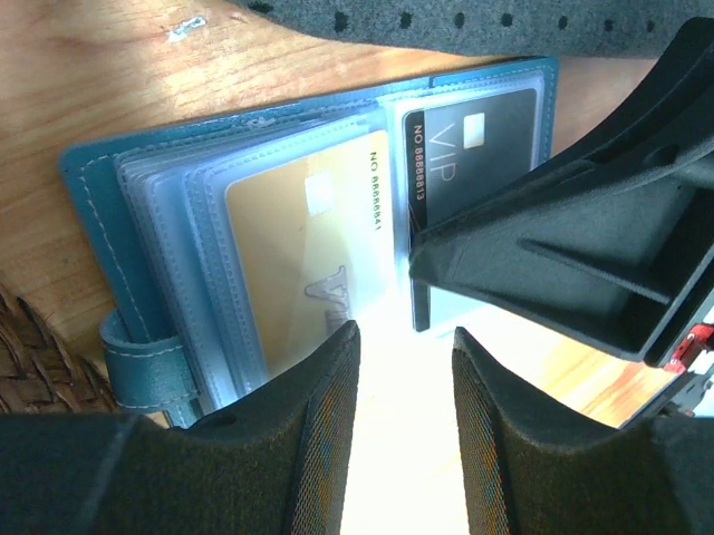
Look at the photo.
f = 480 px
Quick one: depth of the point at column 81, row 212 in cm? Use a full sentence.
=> The camera sees the point at column 81, row 212 at a depth of 11.5 cm.
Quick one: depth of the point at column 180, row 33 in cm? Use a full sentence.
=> The camera sees the point at column 180, row 33 at a depth of 11.2 cm.
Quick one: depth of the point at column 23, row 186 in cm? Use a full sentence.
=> The camera sees the point at column 23, row 186 at a depth of 11.0 cm.
